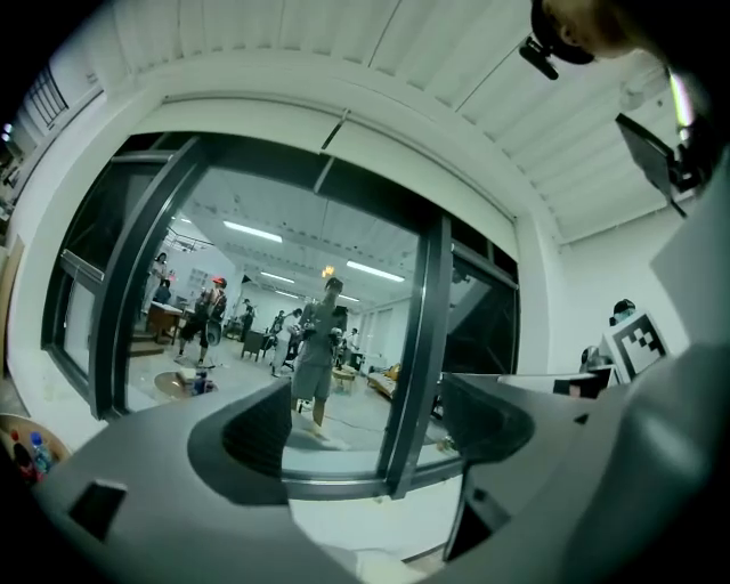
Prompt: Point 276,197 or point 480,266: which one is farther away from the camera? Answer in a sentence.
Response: Point 276,197 lies farther out.

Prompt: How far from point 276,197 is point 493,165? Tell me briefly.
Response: Roughly 261.6 cm in a straight line.

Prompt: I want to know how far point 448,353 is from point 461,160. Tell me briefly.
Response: Roughly 134.3 cm in a straight line.

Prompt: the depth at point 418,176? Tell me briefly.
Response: 90.5 cm or so.

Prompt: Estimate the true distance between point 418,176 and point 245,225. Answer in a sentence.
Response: My estimate is 283.1 cm.

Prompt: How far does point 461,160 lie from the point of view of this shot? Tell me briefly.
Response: About 97.7 cm.

